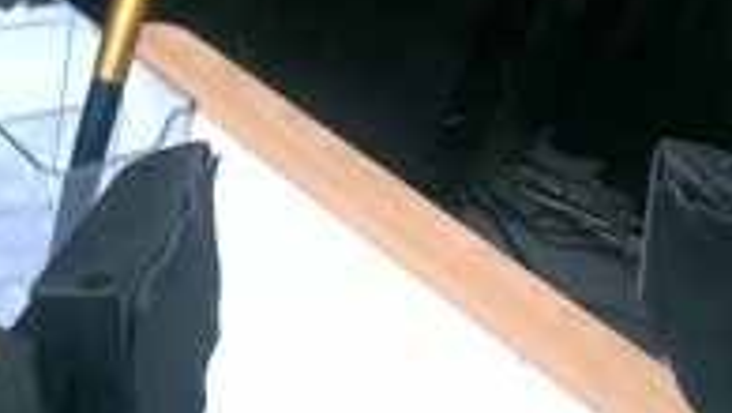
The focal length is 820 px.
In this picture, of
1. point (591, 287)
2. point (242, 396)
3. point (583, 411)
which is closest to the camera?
point (242, 396)

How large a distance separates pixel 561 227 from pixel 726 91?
1.582 feet

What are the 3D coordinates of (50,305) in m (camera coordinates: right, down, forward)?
(-0.026, 0.008, 0.068)

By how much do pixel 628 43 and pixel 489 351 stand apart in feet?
5.79

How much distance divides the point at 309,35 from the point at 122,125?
1.45 metres

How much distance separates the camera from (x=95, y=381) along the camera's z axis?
70 millimetres

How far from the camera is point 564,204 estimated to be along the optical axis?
204.1 cm

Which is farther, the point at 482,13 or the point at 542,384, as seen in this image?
the point at 482,13

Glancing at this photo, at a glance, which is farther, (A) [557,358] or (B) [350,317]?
(A) [557,358]

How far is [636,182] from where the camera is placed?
208.8cm

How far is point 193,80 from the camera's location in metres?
0.57

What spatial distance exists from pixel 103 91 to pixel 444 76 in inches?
54.41

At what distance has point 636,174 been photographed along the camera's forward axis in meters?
2.08

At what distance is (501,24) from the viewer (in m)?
1.57

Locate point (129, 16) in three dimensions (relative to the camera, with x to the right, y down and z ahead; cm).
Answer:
(-8.6, -6.9, 29.3)

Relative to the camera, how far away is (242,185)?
44.9 cm

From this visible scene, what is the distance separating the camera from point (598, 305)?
1752mm

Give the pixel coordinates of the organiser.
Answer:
(16, 125)
